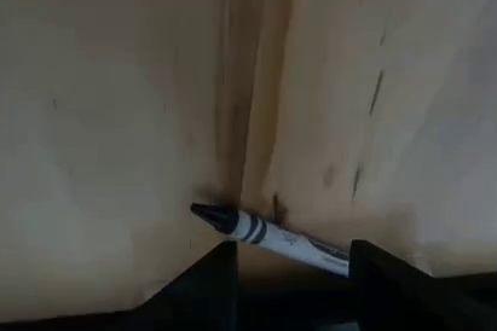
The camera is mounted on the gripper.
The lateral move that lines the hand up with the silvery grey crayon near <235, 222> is 1.6 cm left.
